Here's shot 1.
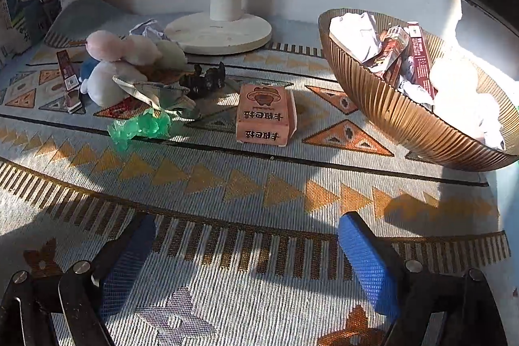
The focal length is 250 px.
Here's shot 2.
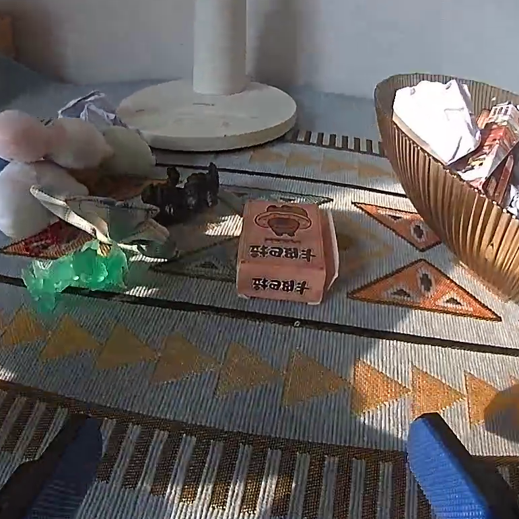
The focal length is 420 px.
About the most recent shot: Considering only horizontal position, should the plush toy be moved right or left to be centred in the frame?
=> right
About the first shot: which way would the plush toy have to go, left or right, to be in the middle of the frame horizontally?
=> right
